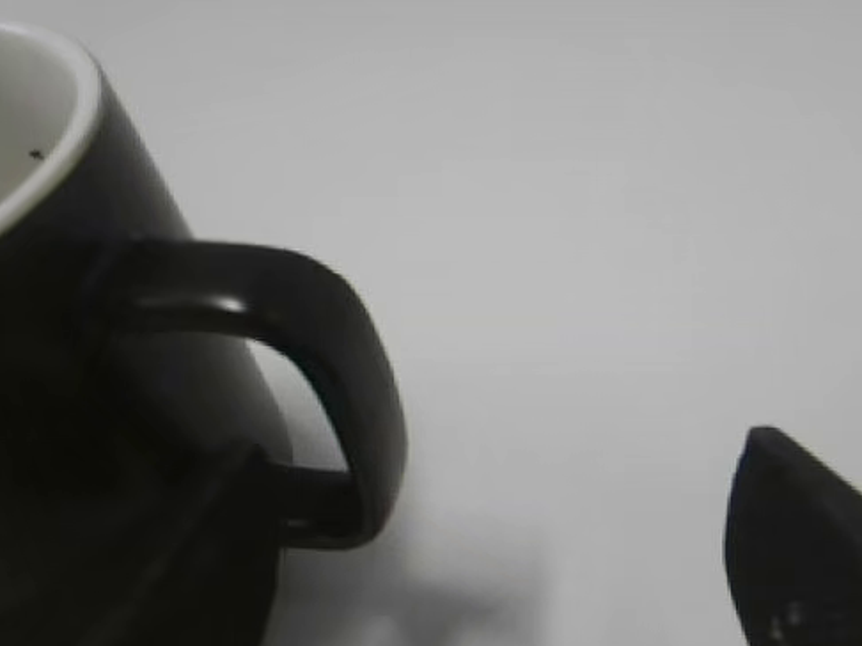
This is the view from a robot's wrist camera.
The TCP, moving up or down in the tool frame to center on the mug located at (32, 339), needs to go 31 mm up.
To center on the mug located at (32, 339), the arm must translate left.
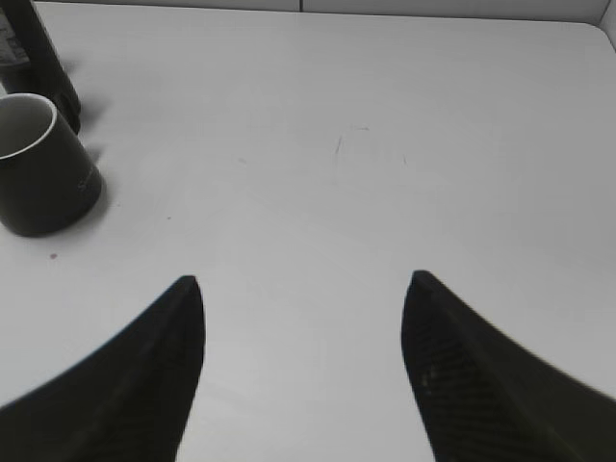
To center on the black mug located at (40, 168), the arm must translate left.
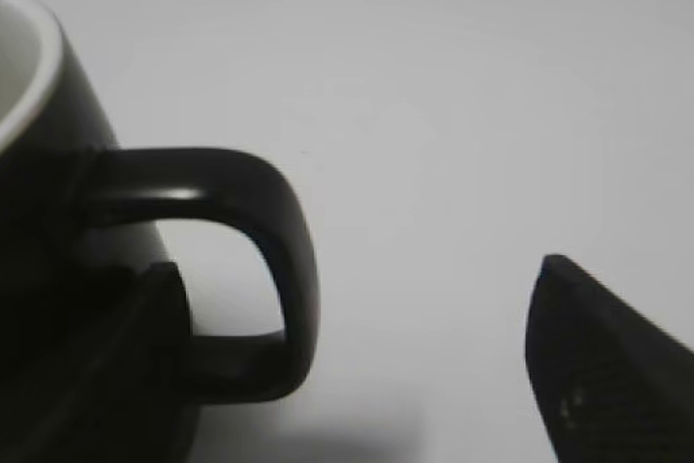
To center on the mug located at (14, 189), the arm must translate left.
